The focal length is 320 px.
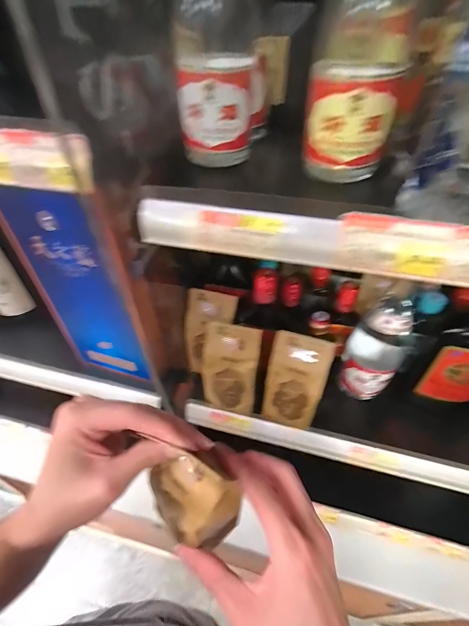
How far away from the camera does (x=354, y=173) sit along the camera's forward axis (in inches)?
11.48

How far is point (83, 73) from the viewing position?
0.688ft

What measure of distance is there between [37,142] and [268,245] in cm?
19.0

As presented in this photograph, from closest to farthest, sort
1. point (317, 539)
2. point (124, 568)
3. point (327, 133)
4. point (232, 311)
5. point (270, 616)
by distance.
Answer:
point (270, 616), point (317, 539), point (327, 133), point (232, 311), point (124, 568)

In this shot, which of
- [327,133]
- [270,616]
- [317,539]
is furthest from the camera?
[327,133]

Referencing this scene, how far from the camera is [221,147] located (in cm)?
30.5

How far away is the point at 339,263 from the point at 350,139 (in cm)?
11.4

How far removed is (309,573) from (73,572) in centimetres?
139.5

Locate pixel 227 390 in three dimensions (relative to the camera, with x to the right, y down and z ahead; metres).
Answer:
(-0.010, 0.106, 0.435)

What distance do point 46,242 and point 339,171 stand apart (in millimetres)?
321

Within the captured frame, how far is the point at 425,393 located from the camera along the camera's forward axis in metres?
0.448

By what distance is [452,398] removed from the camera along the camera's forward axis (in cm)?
43.7

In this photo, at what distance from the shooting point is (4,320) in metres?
0.592

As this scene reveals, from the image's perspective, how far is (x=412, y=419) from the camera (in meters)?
0.530

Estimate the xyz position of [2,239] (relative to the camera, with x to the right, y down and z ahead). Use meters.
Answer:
(-0.371, -0.117, 0.508)

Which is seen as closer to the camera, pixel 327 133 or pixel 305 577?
pixel 305 577

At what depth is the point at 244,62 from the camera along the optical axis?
28.3 cm

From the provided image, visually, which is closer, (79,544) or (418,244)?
(418,244)

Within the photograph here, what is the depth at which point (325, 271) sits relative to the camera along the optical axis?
1.600ft

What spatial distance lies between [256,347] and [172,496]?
0.683 feet

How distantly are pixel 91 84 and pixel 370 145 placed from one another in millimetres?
223

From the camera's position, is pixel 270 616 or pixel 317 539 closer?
pixel 270 616

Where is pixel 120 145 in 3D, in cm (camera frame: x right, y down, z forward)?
(-10.3, -15.0, 28.5)
